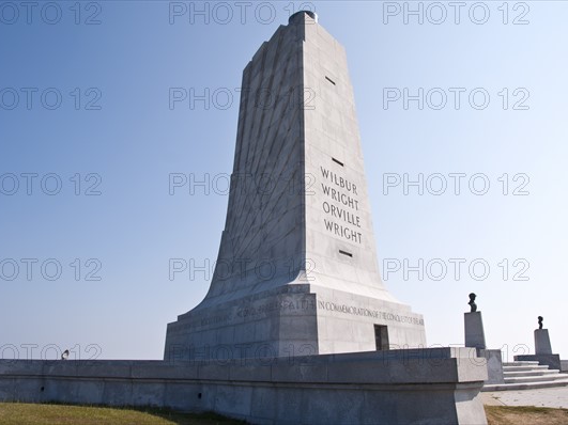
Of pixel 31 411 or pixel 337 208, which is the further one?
pixel 337 208

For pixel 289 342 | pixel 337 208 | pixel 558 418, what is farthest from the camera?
pixel 337 208

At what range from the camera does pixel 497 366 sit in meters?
14.2

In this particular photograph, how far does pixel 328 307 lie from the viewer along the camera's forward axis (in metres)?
13.5

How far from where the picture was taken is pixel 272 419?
31.7 ft

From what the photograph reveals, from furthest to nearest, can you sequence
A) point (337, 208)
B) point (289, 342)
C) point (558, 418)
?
point (337, 208)
point (289, 342)
point (558, 418)

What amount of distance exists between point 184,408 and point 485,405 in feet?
21.3

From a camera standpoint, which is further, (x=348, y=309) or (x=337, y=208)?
(x=337, y=208)

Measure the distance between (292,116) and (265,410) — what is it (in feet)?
35.9

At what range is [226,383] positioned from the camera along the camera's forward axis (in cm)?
1090

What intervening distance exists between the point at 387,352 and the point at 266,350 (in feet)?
17.8

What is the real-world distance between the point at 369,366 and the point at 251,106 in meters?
16.8

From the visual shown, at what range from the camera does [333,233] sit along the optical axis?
16.4 meters

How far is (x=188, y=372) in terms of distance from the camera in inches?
451

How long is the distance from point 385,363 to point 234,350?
299 inches

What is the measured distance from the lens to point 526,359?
71.4 feet

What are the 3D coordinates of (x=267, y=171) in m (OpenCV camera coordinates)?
(-0.63, -1.61, 19.18)

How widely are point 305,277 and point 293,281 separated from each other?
0.37 meters

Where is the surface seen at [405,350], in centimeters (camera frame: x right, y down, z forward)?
(199, 226, 808)

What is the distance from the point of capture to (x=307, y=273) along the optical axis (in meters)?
14.2

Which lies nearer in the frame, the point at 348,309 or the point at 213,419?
the point at 213,419

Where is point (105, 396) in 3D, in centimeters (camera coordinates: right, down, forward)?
(-437, 451, 1195)

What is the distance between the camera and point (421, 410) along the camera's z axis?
7691 millimetres
